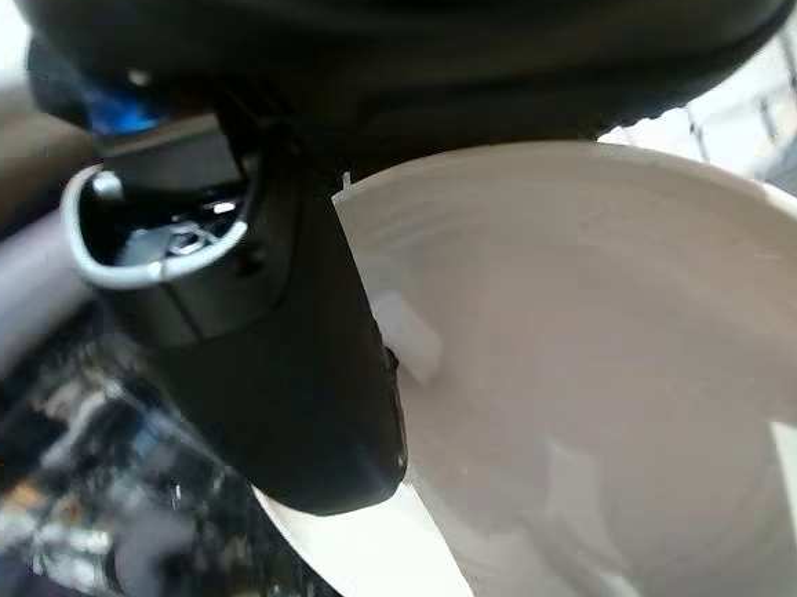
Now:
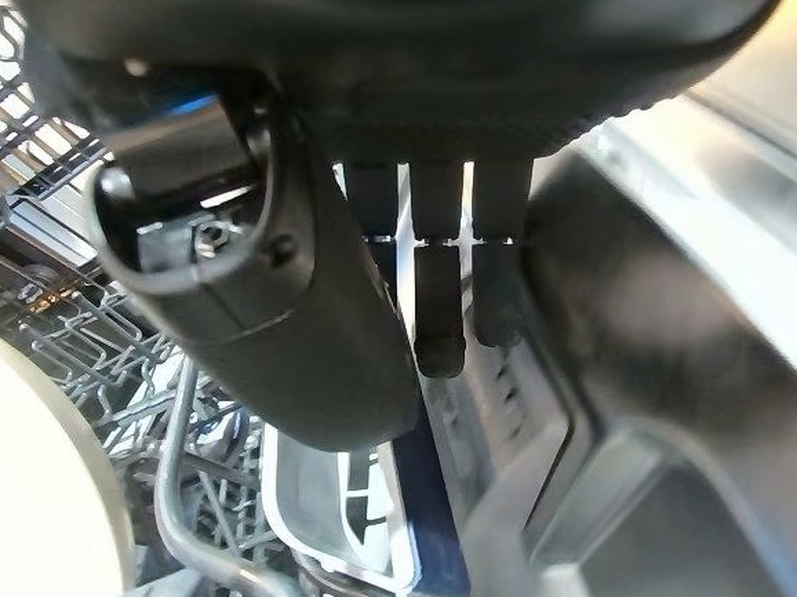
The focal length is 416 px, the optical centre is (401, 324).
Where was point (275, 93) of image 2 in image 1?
on the gripper
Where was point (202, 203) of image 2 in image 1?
moved
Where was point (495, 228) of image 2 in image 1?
moved
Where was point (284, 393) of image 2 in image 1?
on the gripper
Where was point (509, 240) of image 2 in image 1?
moved
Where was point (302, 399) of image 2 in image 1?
on the gripper
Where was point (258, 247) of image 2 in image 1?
moved
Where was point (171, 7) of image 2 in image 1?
on the gripper
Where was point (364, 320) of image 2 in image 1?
on the gripper
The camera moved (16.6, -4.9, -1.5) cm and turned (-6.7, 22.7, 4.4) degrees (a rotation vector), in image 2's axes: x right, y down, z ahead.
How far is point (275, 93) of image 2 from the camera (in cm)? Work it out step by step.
Same point in image 1: it moves with the camera, so can't triangulate
Depth by eye ≈ 5.2 cm
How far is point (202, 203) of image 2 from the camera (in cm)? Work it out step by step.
Same point in image 1: it moved, so can't triangulate
Depth by eye ≈ 5.4 cm
